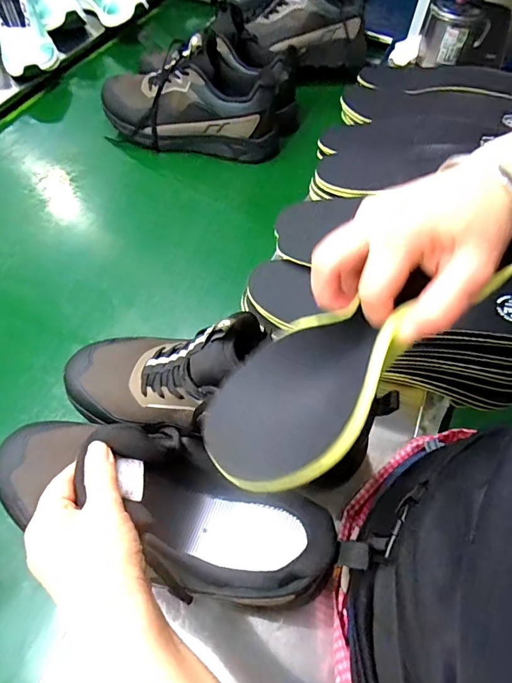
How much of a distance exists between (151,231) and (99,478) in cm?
44.1

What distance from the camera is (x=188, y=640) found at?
487 millimetres

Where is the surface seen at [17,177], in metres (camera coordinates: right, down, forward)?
(-0.378, -0.260, 0.691)

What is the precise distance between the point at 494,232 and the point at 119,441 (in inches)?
10.31

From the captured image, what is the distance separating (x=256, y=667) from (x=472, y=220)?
53.0 centimetres

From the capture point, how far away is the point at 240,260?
2.138ft

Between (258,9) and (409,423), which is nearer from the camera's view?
(409,423)

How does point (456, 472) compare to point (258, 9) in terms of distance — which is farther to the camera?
point (258, 9)

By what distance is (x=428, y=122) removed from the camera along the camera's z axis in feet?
2.10

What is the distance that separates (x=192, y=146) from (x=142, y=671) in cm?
72.8

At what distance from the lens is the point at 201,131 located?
71.8cm

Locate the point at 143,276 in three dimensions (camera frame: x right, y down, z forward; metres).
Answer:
(-0.157, -0.091, 0.605)

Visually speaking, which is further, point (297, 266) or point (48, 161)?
point (48, 161)

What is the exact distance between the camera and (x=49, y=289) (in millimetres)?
566

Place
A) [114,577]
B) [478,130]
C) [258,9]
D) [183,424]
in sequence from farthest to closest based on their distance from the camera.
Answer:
1. [258,9]
2. [478,130]
3. [183,424]
4. [114,577]

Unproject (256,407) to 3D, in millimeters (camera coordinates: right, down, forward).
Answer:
(0, 42, 273)

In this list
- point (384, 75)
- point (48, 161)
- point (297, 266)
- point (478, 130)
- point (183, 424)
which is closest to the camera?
point (183, 424)

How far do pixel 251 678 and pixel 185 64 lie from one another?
816 millimetres

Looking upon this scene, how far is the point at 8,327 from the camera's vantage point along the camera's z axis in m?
0.54

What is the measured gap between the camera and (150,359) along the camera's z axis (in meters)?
0.41

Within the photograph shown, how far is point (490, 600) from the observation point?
18.4 centimetres

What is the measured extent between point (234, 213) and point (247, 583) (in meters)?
0.53

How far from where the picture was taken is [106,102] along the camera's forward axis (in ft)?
2.45
